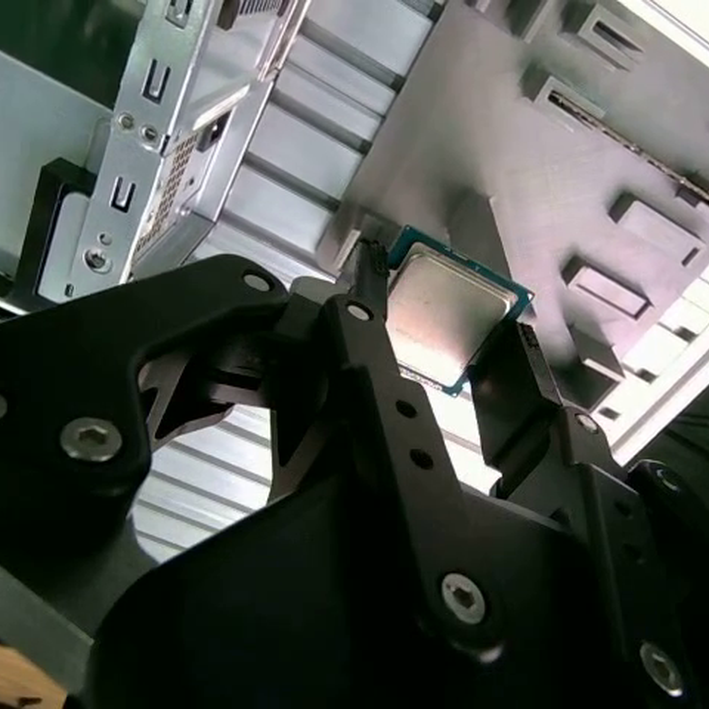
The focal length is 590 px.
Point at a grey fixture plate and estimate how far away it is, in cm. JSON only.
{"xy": [461, 133], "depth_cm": 32.8}
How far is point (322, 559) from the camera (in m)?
0.069
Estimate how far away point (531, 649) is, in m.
0.068
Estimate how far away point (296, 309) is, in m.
0.114
